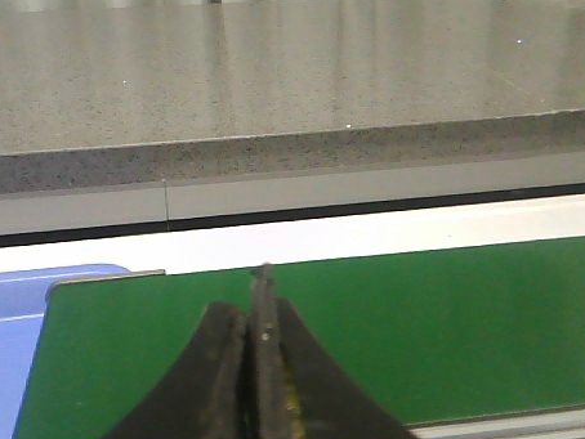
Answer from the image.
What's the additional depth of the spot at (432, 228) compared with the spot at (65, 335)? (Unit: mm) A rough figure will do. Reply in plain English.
Something like 240 mm.
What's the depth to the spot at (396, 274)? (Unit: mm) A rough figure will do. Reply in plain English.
It's 436 mm away.
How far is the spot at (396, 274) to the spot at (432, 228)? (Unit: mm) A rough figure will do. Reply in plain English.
Straight line: 197 mm.
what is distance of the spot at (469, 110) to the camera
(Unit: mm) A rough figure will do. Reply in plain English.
The spot at (469, 110) sits about 631 mm away.
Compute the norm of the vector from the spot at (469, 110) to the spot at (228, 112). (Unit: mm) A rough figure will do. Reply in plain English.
Straight line: 237 mm.
